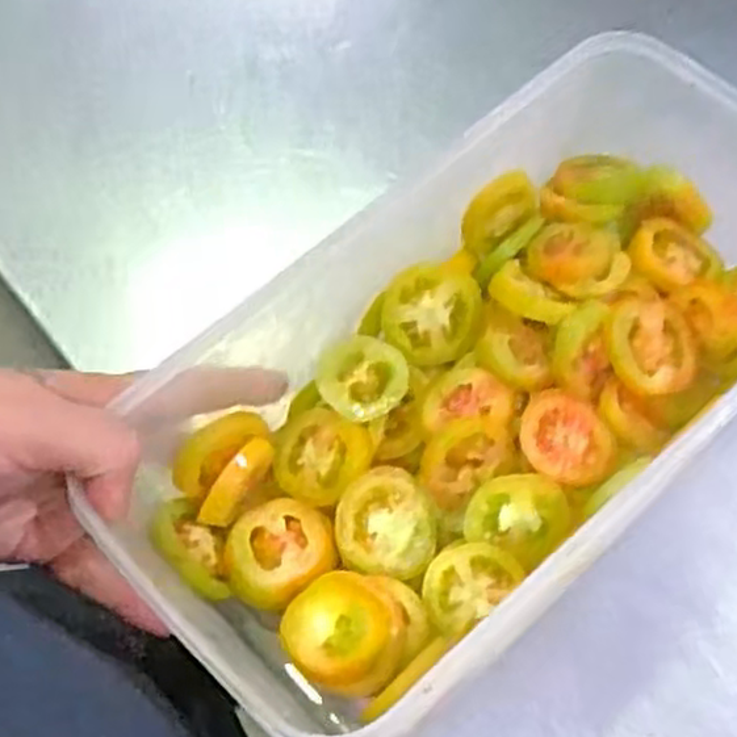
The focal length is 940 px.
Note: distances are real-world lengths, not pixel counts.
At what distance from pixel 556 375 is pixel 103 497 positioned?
0.191 meters

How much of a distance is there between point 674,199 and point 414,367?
154 mm

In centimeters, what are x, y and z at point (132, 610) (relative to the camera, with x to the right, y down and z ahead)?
(-9.2, 9.5, 37.7)

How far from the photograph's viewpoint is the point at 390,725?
0.285 m

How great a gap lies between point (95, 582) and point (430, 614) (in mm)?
132

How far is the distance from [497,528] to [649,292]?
13.1 centimetres

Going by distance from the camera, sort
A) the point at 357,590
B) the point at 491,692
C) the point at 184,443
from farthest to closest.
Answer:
the point at 491,692
the point at 184,443
the point at 357,590

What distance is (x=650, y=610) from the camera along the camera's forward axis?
444 mm

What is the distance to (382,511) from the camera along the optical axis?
1.293 feet

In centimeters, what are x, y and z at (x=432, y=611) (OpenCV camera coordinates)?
(2.6, 9.7, 37.2)

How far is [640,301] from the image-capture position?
1.357 ft

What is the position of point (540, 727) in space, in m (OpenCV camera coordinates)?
(0.082, 0.170, 0.434)

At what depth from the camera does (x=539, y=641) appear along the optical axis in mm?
447

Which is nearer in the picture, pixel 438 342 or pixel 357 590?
pixel 357 590

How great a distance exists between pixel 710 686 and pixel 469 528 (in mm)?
154

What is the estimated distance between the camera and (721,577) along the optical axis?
44.1cm

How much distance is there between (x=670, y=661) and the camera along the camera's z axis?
1.431ft

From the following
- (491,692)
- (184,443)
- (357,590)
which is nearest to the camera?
(357,590)

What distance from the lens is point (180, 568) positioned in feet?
1.281

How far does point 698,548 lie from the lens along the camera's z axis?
44.4cm

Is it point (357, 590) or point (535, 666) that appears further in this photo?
point (535, 666)

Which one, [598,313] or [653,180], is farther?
[653,180]
